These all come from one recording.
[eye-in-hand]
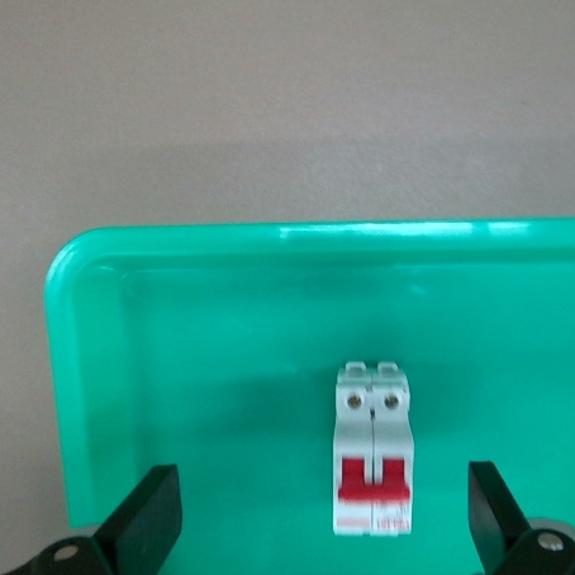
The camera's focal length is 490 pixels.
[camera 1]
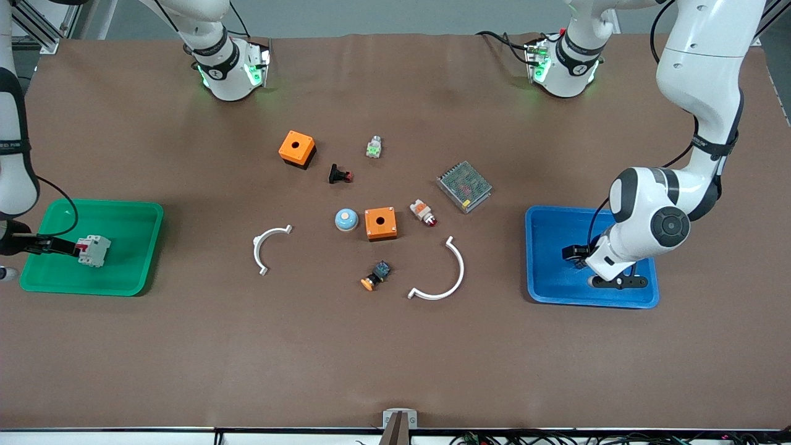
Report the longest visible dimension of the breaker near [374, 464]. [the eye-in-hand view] 7.9 cm
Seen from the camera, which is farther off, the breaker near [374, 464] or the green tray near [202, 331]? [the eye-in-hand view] The green tray
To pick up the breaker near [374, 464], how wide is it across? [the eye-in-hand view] 3.5 cm
